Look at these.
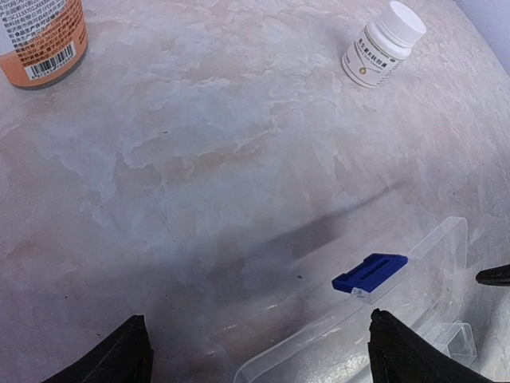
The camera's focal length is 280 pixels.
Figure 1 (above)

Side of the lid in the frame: right.
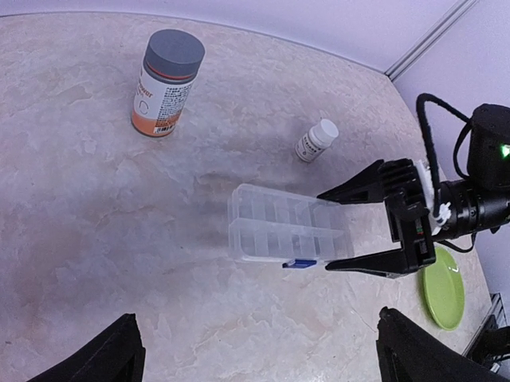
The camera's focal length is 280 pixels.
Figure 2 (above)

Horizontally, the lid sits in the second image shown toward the left.
